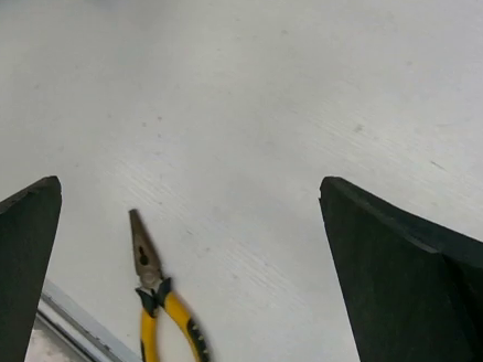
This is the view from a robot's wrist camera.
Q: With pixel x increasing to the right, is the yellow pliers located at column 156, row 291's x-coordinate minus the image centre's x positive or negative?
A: negative
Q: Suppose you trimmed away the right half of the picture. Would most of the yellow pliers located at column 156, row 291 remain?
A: yes
